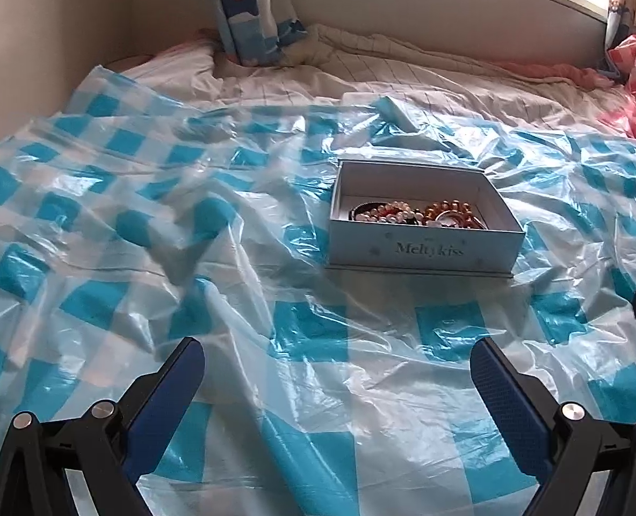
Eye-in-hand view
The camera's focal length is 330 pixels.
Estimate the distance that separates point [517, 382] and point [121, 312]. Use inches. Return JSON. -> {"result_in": 11.2}
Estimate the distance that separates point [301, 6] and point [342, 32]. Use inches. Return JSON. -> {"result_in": 6.8}
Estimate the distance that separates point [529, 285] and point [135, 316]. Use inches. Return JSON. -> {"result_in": 13.9}
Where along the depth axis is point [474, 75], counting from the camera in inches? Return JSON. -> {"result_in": 33.8}
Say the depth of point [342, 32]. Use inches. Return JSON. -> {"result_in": 35.9}
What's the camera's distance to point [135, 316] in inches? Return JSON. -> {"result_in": 9.9}
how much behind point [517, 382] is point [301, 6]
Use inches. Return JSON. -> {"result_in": 31.4}
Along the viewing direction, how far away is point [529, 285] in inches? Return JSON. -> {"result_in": 10.3}
